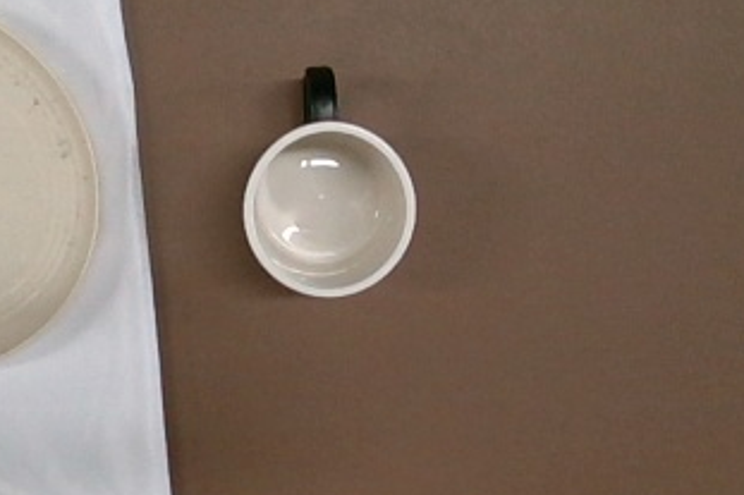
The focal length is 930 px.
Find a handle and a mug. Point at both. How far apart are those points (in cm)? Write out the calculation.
Handle: at (316, 80), depth ≈ 53.6 cm
Mug: at (328, 192), depth ≈ 57.6 cm
Difference across the image ≈ 5.8 cm
Depth difference = 57.6 − 53.6 = 4.0 cm
Total distance = √(difference across the image² + depth difference²) = √(5.8² + 4.0²) = 7.0 cm
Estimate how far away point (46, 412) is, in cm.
62.0
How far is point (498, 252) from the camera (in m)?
0.596
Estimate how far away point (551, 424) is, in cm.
62.7
